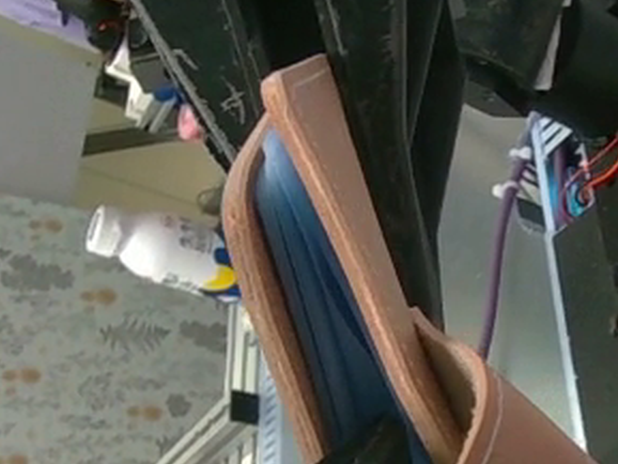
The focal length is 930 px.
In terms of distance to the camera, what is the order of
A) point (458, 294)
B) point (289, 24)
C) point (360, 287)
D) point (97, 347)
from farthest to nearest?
point (97, 347) > point (458, 294) > point (289, 24) > point (360, 287)

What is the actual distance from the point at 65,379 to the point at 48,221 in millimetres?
411

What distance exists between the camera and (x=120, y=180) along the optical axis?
2768mm

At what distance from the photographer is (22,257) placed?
2.365 m

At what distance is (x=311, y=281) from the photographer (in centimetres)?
12.6

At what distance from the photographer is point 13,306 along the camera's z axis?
229.4 centimetres

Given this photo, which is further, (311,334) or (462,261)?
(462,261)

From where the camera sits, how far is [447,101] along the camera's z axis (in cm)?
21.6

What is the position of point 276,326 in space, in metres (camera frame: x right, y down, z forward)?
(-0.004, 0.012, 0.125)

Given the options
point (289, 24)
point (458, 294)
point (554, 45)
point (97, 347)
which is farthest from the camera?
point (97, 347)

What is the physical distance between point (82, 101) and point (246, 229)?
2.615m

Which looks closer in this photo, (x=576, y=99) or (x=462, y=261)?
(x=576, y=99)

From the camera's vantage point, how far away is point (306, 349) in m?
0.127

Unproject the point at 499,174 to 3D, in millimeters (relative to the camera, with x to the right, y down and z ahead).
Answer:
(121, -37, 587)

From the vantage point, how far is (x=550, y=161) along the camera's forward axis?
543 mm

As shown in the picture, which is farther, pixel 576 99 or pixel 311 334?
pixel 576 99

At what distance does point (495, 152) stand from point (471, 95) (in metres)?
0.161

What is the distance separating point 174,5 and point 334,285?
2.82 inches

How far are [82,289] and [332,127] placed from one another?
230.4 cm

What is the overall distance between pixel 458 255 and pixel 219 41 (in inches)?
17.43

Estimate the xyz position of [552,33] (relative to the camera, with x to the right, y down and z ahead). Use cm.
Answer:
(11.1, -9.2, 42.1)

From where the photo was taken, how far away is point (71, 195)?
2.540 m

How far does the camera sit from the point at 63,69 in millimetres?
2652
